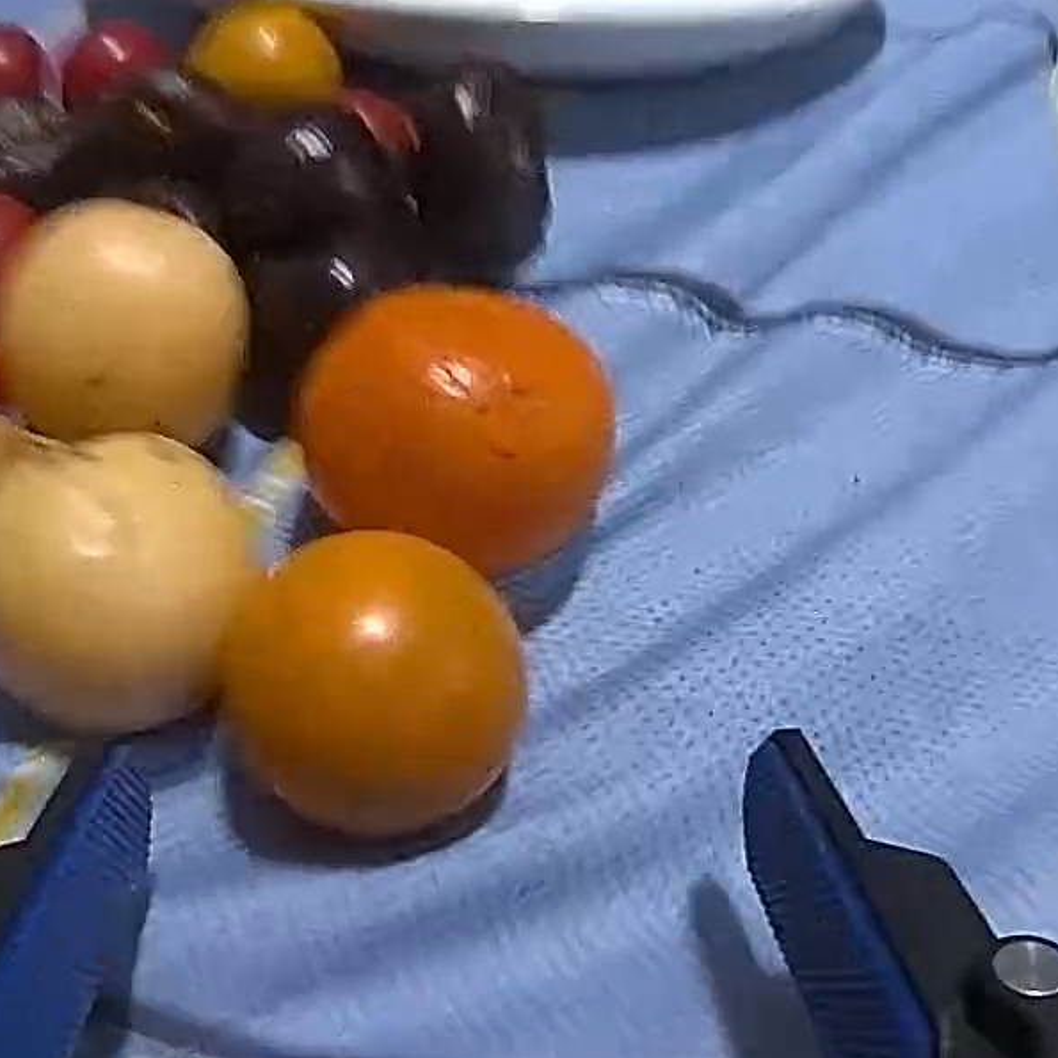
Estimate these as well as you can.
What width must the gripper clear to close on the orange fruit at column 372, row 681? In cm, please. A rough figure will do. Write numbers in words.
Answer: four centimetres
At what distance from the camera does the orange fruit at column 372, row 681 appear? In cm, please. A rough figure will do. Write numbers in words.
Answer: twelve centimetres
